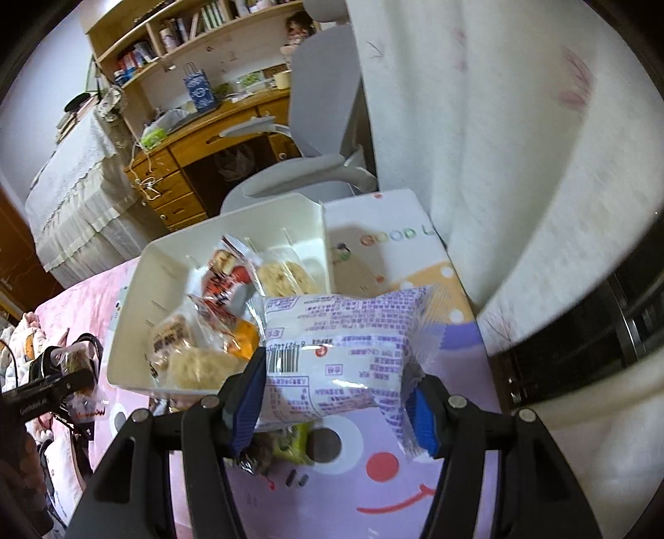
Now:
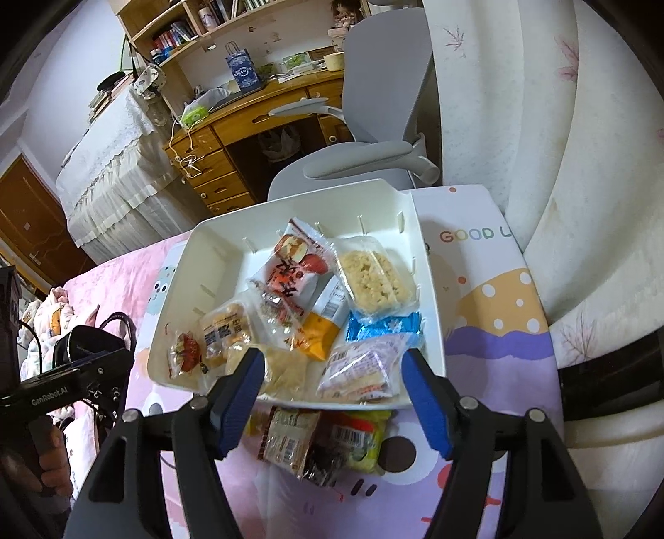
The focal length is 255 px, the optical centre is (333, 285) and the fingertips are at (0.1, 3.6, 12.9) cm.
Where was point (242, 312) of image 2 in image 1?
[184, 321]
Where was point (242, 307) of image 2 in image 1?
[184, 318]
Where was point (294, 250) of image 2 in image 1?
[224, 264]
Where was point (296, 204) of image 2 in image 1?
[229, 222]
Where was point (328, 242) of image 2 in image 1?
[255, 255]
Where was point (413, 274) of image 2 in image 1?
[325, 280]
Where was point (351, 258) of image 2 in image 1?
[268, 269]
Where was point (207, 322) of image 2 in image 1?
[156, 332]
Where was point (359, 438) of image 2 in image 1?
[283, 428]
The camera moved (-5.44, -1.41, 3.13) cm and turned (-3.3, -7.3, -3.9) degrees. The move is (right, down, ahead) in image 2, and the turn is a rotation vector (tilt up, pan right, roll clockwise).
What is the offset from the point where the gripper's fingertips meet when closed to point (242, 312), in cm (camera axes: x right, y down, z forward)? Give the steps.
In image 1: (184, 321)
Lens distortion: too large to triangulate
Estimated depth ~ 29.8 cm
Right of the camera ~ -11.1 cm
Down from the camera ~ 3.3 cm
Offset = (right, down, depth) - fingertips = (-11.1, 3.3, 29.8) - (0.1, 3.6, 12.9) = (-11.2, -0.3, 16.9) cm
Between the fingers? no
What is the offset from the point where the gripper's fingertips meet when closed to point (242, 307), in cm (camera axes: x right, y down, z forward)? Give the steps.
In image 1: (184, 318)
Lens distortion: too large to triangulate
Estimated depth ~ 30.2 cm
Right of the camera ~ -11.2 cm
Down from the camera ~ 2.8 cm
Offset = (right, down, depth) - fingertips = (-11.2, 2.8, 30.2) - (0.1, 3.6, 12.9) = (-11.3, -0.8, 17.3) cm
Between the fingers? no
